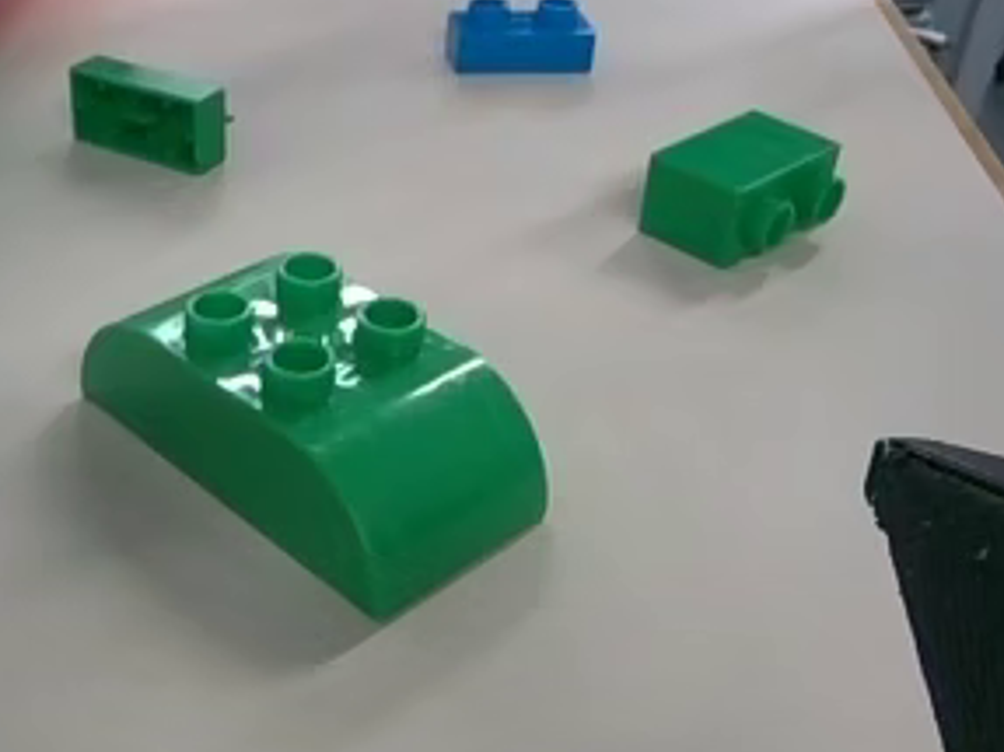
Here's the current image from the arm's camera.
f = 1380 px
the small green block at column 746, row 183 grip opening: 3.6cm
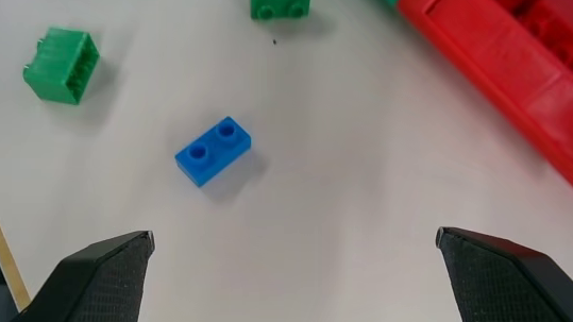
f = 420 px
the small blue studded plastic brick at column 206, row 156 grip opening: 1.8cm
